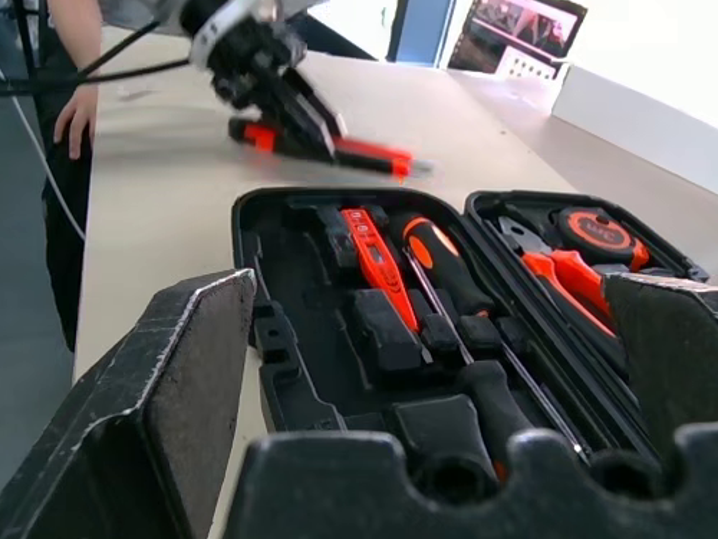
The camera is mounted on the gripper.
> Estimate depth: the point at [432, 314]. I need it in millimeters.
Roughly 275 millimeters
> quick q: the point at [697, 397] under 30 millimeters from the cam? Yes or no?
No
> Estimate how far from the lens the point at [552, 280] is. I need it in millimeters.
Roughly 301 millimeters
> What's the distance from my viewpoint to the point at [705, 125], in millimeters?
Roughly 530 millimeters
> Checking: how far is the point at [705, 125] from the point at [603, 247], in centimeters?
Roughly 28.6 centimeters
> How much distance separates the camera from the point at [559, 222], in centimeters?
Roughly 36.6 centimeters
